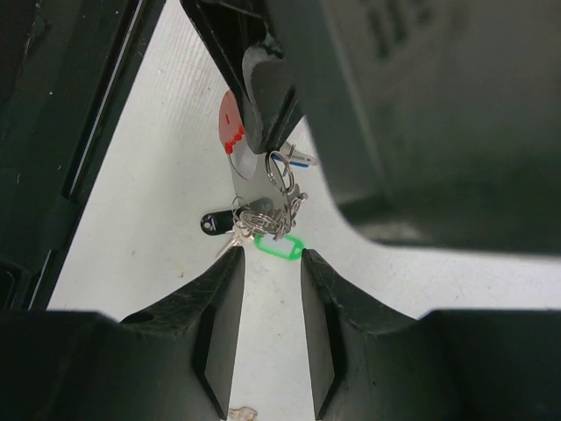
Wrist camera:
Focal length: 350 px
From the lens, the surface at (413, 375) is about 0.04 meters away.
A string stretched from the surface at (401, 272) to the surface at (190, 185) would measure 0.21 meters.
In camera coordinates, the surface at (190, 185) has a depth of 0.31 meters.
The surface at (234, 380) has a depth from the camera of 0.37 meters.
